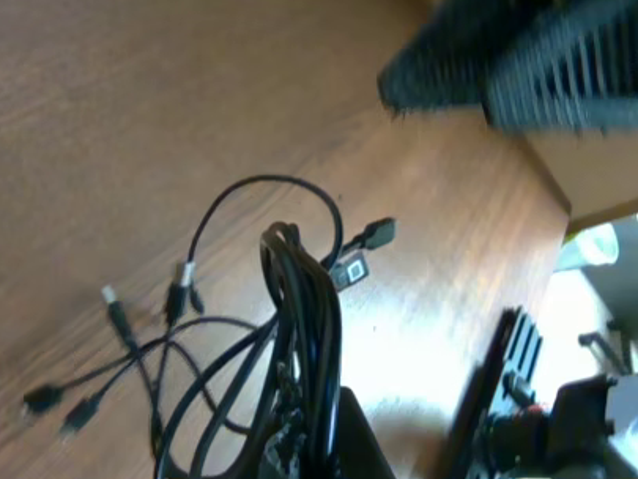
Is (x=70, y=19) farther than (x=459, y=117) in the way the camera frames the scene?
No

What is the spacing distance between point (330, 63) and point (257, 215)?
251mm

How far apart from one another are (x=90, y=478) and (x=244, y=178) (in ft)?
0.90

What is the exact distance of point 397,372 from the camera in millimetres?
529

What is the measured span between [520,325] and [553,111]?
560mm

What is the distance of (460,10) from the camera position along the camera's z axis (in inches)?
8.17

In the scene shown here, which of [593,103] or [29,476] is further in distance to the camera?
[29,476]

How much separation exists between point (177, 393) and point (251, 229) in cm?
15.9

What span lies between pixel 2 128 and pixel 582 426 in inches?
20.77

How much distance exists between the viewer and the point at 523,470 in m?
0.51

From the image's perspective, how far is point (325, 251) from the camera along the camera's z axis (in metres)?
0.52

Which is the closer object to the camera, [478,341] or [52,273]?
[52,273]

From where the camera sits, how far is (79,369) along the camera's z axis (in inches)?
13.73

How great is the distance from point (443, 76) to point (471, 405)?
472mm

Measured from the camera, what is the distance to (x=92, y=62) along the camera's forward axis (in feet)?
1.41

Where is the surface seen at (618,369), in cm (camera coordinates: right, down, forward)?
(158.7, 68.9, 267.6)

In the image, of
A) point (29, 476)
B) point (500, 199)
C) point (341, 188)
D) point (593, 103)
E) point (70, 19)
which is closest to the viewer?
point (593, 103)

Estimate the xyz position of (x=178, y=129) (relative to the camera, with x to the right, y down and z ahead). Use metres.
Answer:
(-0.126, -0.099, 0.461)

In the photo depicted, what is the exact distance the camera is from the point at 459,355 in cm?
59.8

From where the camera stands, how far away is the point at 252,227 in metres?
0.48

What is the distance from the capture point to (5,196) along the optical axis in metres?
0.35

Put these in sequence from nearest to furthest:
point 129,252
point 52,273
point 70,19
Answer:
point 52,273 → point 129,252 → point 70,19

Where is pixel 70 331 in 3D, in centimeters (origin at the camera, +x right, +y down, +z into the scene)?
(-17.1, 6.3, 35.3)
